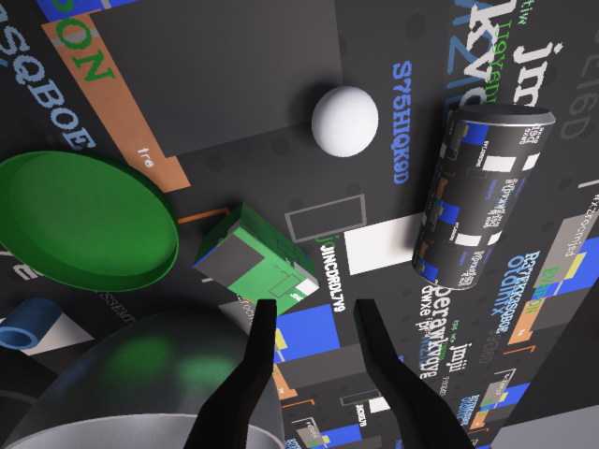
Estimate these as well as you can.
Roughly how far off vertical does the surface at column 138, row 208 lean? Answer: 90 deg
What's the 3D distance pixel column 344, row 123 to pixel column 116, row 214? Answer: 0.17 m
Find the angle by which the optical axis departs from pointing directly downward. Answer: 33 deg
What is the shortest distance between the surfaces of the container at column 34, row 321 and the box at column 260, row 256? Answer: 0.15 m
